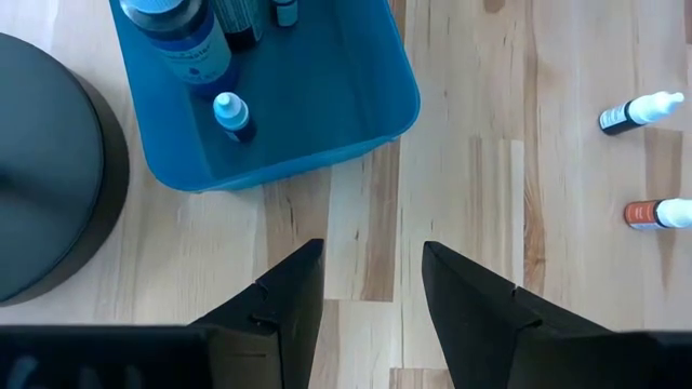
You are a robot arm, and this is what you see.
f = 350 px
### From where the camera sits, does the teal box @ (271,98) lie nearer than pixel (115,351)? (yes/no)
no

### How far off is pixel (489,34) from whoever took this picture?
around 0.251m

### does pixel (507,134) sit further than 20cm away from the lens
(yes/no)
yes

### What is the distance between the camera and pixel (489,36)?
around 0.251m

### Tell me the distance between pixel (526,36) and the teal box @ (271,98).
around 0.190m

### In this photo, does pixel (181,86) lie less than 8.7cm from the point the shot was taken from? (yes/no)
no

